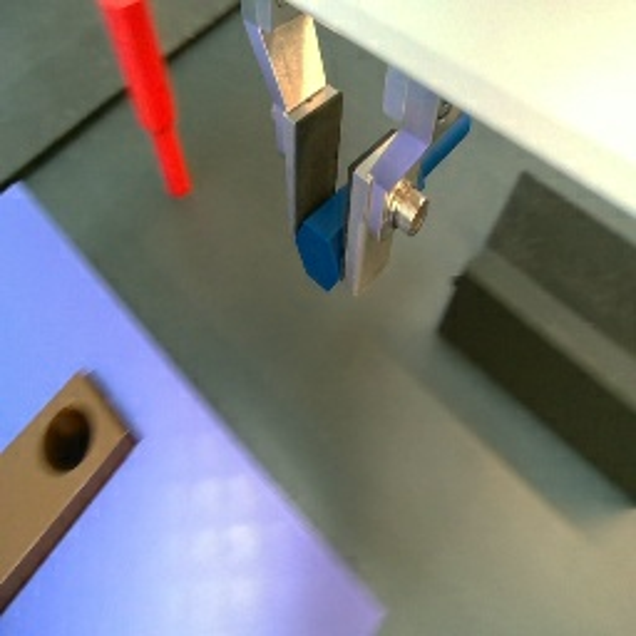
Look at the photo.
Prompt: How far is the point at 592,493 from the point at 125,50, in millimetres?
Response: 293

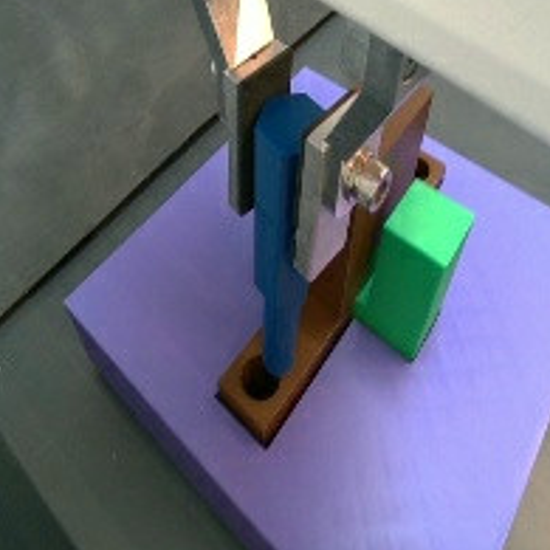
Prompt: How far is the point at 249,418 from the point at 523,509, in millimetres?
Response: 162

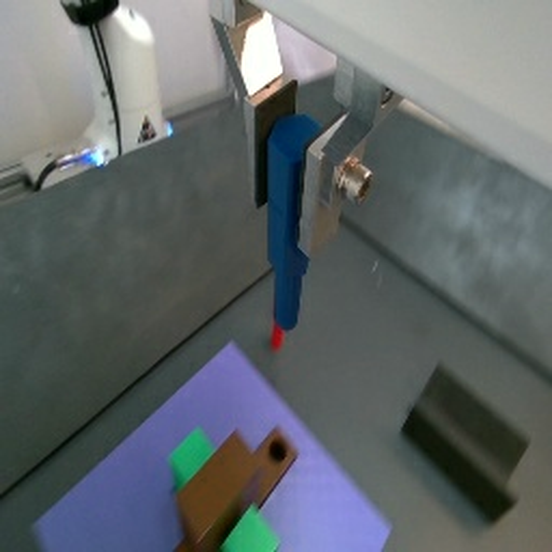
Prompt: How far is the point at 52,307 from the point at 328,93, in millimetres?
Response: 575

